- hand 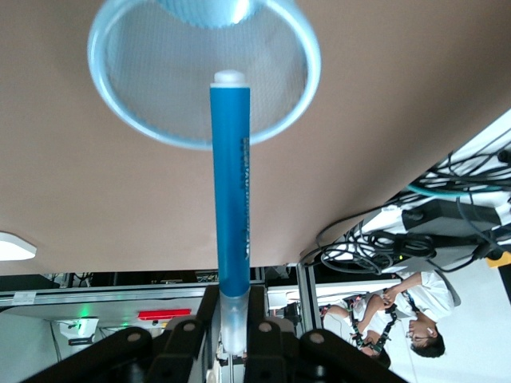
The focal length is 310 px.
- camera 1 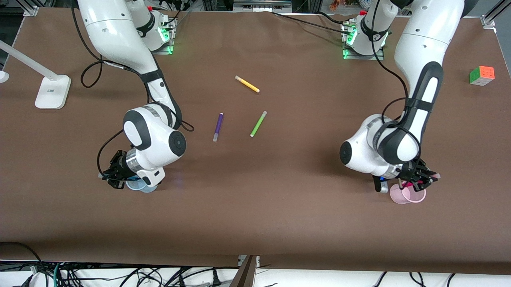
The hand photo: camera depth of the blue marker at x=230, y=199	12 cm
